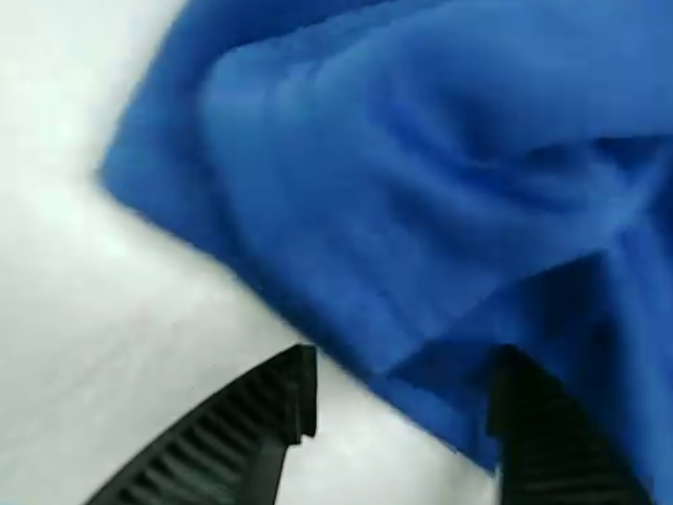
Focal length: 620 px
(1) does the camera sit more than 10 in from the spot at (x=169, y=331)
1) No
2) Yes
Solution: 1
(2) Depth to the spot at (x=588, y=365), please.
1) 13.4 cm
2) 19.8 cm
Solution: 1
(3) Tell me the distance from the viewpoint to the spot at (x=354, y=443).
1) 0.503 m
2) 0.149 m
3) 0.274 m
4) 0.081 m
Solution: 2
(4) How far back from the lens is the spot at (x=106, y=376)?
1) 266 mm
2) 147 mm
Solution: 2
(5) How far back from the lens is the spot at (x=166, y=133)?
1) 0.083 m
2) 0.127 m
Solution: 2
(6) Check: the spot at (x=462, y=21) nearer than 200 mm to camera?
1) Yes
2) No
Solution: 1
